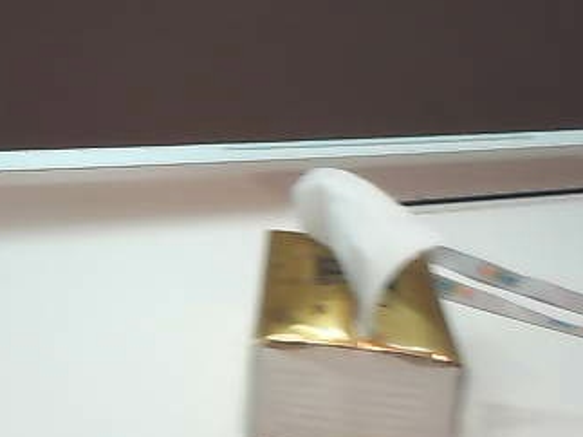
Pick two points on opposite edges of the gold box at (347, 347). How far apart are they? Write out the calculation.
Physical size ≈ 9.4 cm
Endpoints: (254, 336), (460, 362)
Size in the image = sqrt((460 - 254)^2 + (362 - 336)^2) = 208 px
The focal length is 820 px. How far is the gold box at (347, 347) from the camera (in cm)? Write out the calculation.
Distance from the camera = focal length * physical size / size in the image = 820 * 9.4 / 208 = 37.1 cm
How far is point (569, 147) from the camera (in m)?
0.94
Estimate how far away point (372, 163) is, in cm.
81.8
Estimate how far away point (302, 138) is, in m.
0.78
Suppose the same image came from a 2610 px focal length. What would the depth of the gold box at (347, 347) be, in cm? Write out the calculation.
Distance from the camera = focal length * physical size / size in the image = 2610 * 9.4 / 208 = 118.0 cm
